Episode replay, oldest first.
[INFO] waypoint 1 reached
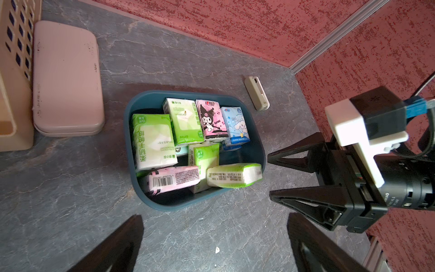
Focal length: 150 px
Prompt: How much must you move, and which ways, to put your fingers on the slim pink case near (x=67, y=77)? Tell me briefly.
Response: Approximately 20.3 cm left, 5.9 cm up and 15.8 cm forward.

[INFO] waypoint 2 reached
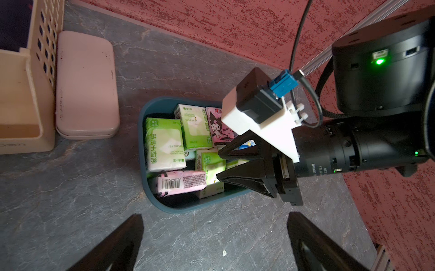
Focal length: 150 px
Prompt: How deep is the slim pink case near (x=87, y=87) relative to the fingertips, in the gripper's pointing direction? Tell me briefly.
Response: Approx. 16.4 cm.

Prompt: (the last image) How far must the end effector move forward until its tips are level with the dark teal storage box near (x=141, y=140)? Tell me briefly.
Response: About 11.3 cm, forward only.

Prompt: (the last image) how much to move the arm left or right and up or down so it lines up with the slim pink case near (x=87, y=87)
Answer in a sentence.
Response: Adjust 18.6 cm left and 4.6 cm up.

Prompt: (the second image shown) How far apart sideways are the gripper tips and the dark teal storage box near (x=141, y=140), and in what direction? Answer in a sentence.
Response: It comes to 9.6 cm left.

